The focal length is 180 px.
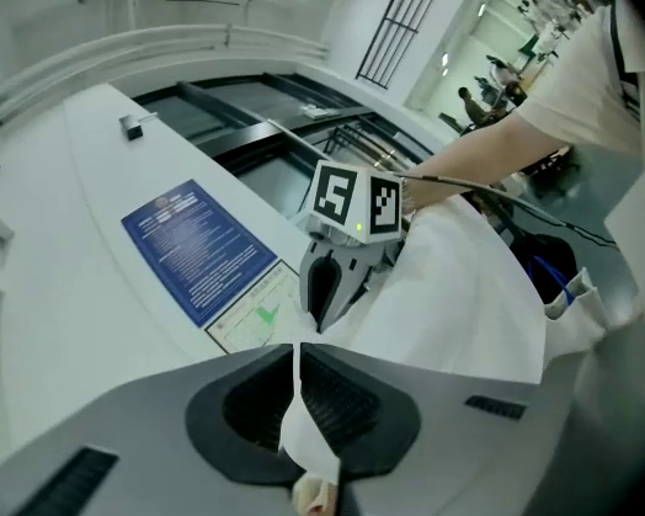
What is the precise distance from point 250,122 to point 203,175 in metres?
1.32

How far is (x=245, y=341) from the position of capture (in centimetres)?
41.4

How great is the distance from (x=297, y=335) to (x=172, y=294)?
34.6cm

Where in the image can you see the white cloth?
[459, 286]

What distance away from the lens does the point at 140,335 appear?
0.31 metres

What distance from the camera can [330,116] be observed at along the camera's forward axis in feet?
6.42

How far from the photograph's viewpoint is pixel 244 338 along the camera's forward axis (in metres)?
0.42

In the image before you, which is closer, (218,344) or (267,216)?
(218,344)

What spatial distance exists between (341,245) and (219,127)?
2.12 m

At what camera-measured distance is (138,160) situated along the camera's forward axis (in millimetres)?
496

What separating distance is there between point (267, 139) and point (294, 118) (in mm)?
587

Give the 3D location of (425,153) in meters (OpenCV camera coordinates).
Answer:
(1.965, -1.917, 3.048)

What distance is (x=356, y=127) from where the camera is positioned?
2.32m

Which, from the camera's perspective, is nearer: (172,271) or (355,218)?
(355,218)

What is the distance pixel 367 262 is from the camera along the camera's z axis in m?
0.20

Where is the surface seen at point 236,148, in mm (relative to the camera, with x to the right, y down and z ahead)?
(-579, -771, 1094)

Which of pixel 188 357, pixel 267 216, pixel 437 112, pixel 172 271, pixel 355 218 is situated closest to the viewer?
pixel 355 218

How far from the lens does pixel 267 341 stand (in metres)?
0.43
